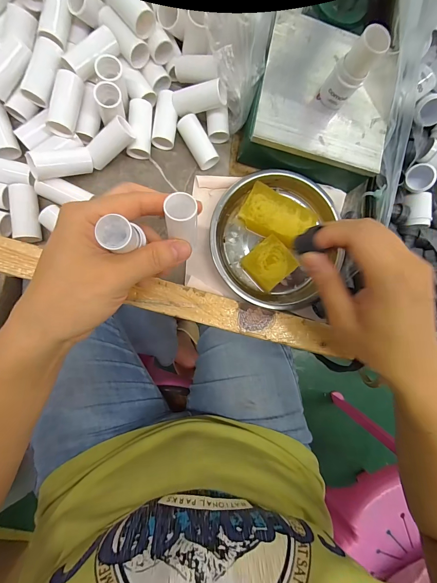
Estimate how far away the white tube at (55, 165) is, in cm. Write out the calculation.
Opposite edges: (28, 166), (92, 161)
True size ~ 5.3 cm
Apparent size = sqrt((92 - 28)**2 + (166 - 161)**2) = 64 px
Focal length ~ 290 px
Distance = focal length * true size / apparent size = 290 * 5.3 / 64 = 24.0 cm
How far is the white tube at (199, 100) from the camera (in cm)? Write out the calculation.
Opposite edges: (173, 106), (226, 91)
True size ~ 4.9 cm
Apparent size = sqrt((226 - 173)**2 + (106 - 91)**2) = 55 px
Distance = focal length * true size / apparent size = 290 * 4.9 / 55 = 25.8 cm
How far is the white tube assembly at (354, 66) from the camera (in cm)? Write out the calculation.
Opposite edges: (384, 27), (324, 105)
True size ~ 7.9 cm
Apparent size = sqrt((384 - 324)**2 + (105 - 27)**2) = 98 px
Distance = focal length * true size / apparent size = 290 * 7.9 / 98 = 23.4 cm
